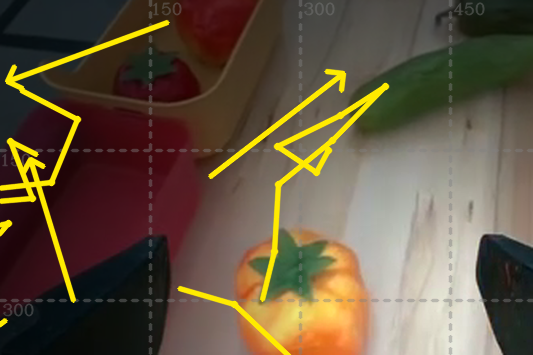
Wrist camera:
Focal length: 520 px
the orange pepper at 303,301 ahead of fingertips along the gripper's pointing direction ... 12.7cm.
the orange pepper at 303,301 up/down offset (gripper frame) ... Down 9.5cm.
